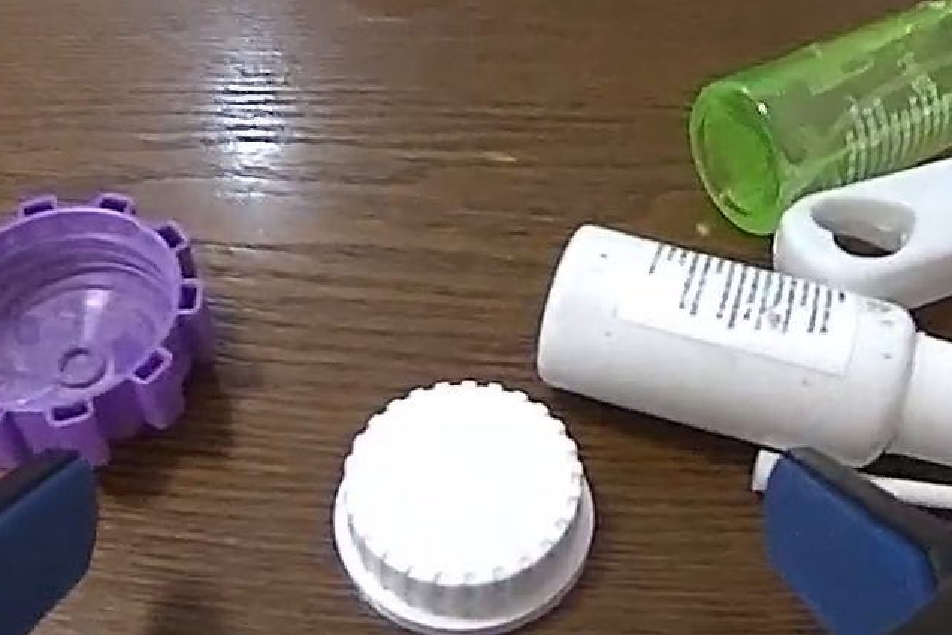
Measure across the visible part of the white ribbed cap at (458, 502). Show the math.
True size ≈ 4.1 cm
Edges: (422, 389), (500, 634)
Size in the image = √((500 - 422)² + (634 - 389)²) = 257 px
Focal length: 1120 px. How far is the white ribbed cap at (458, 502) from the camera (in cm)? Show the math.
Distance = focal length · true size / size in the image = 1120 · 4.1 / 257 = 17.9 cm
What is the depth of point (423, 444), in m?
0.171
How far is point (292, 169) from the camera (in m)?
0.243
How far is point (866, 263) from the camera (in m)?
0.186
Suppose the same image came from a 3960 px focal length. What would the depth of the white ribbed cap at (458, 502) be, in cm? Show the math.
Distance = focal length · true size / size in the image = 3960 · 4.1 / 257 = 63.2 cm
